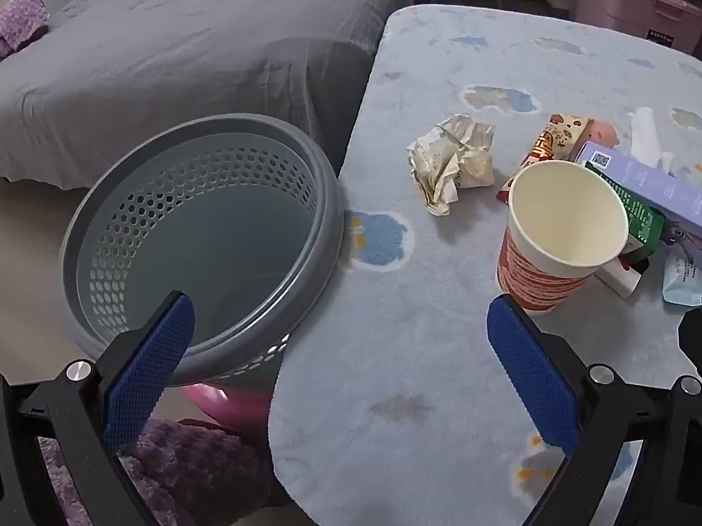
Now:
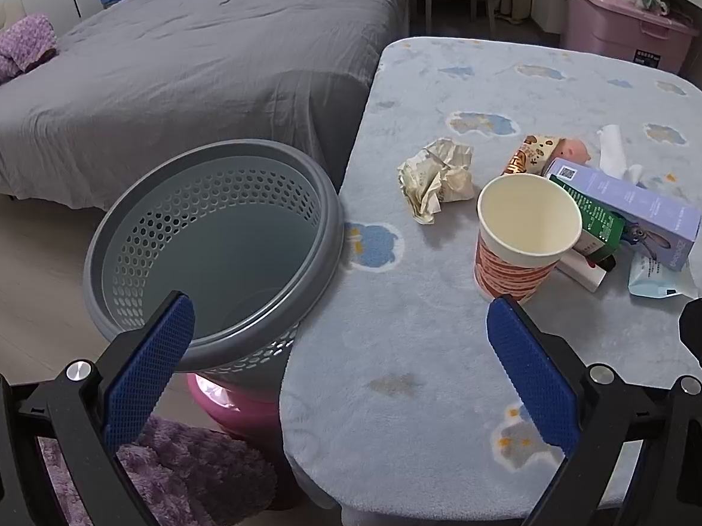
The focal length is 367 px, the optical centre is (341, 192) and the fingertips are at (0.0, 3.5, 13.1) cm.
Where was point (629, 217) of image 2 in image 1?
[669, 214]
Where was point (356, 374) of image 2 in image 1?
[355, 396]
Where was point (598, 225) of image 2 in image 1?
[637, 223]
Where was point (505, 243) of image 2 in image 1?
[543, 249]
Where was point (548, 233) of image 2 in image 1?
[589, 237]
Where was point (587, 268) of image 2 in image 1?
[621, 271]
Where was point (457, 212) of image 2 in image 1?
[476, 201]
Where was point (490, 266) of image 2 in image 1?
[519, 272]
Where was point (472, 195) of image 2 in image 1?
[493, 181]
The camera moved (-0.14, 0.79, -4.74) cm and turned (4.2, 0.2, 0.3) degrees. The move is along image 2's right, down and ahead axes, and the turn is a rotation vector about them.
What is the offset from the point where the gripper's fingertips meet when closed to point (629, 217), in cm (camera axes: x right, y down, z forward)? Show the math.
In image 1: (669, 214)
Lens distortion: too large to triangulate
Depth: about 22.4 cm
Right of the camera: about 22.7 cm
Down from the camera: about 1.9 cm
From the fingertips = (right, down, depth) - fingertips = (22.7, 1.9, 22.4) - (0.0, 3.5, 13.1) = (22.7, -1.6, 9.3) cm
Between the fingers? no
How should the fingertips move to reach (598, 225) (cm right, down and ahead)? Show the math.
In image 1: (637, 223)
Lens distortion: too large to triangulate
Depth: about 23.1 cm
Right of the camera: about 19.7 cm
Down from the camera: about 2.5 cm
From the fingertips = (right, down, depth) - fingertips = (19.7, 2.5, 23.1) - (0.0, 3.5, 13.1) = (19.7, -1.0, 10.0) cm
Between the fingers? no
